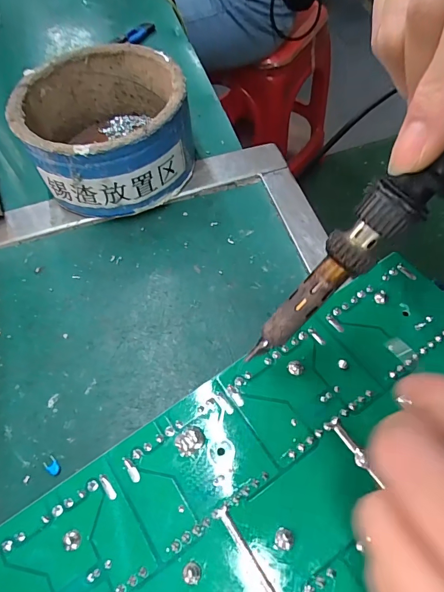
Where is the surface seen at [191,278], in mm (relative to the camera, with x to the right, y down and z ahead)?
(-22, -12, 274)

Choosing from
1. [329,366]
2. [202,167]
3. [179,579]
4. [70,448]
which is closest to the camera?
[179,579]

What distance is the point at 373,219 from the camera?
0.431ft

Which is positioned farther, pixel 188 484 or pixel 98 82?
pixel 98 82

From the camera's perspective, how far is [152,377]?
24.2 cm

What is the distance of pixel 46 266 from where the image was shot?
285 millimetres

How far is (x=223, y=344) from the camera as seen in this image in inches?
9.86

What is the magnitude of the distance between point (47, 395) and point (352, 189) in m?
1.22

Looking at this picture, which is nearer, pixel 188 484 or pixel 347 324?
pixel 188 484

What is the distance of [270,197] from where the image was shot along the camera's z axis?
0.988 ft

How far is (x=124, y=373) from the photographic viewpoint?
244 millimetres

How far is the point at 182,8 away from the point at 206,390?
0.84 m

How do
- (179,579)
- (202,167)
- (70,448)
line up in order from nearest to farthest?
(179,579) → (70,448) → (202,167)

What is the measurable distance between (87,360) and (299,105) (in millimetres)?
1351

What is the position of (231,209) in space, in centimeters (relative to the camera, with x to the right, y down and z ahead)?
(0.7, -6.7, 30.1)

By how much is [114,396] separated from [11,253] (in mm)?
140

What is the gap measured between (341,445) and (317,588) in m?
0.05

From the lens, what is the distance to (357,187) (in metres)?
1.26

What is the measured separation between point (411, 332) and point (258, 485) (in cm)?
10.4

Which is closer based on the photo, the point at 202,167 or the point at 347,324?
the point at 347,324

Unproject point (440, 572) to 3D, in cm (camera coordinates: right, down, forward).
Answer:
(5.0, 6.4, 9.0)

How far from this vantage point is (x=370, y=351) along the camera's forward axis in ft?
0.62

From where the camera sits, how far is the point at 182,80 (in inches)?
10.56
